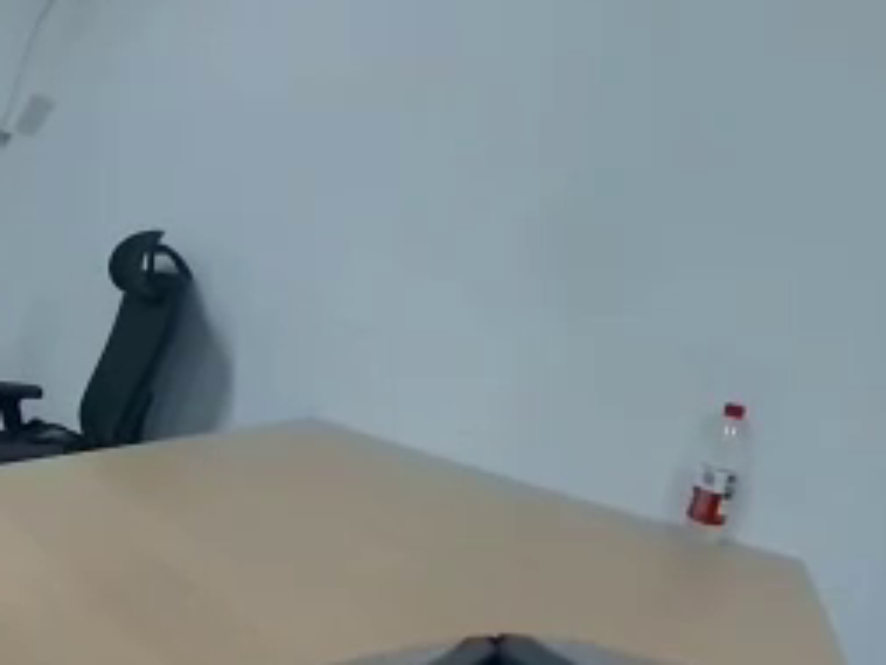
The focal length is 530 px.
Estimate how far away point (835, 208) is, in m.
0.777
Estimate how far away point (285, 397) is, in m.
1.200
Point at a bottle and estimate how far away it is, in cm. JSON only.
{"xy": [716, 477], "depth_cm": 80.1}
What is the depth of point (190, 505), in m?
0.612
